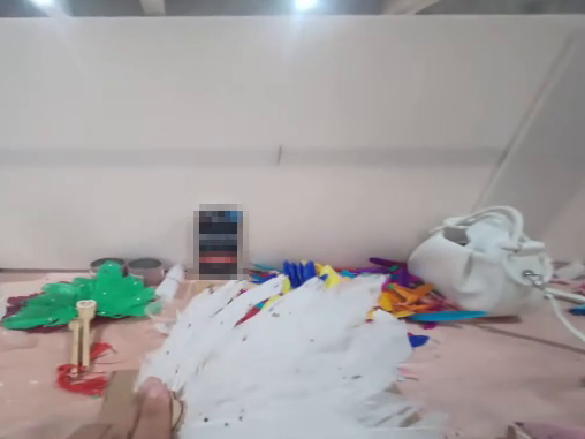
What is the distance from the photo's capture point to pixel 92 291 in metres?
0.504

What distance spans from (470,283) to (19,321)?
0.672 metres

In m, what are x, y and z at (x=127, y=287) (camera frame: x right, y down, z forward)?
(-0.260, 0.140, 0.532)

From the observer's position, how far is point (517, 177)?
0.763 metres

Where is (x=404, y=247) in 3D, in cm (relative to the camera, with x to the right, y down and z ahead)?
(22.1, 8.5, 83.9)

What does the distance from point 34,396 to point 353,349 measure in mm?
365

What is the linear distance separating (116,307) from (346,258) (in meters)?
0.469

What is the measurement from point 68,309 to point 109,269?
138 millimetres

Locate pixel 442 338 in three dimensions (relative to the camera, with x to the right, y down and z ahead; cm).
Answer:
(20.3, 22.0, 53.8)

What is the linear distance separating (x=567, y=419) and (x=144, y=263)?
1.980 feet

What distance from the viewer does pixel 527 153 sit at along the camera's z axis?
746mm

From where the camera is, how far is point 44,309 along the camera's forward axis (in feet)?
1.481

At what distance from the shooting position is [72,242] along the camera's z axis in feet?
2.215

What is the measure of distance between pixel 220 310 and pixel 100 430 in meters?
0.113

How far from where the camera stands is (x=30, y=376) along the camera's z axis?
326mm

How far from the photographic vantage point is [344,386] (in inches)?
5.80

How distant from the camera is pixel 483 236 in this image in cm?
69.3

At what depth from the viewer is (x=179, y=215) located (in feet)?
2.638
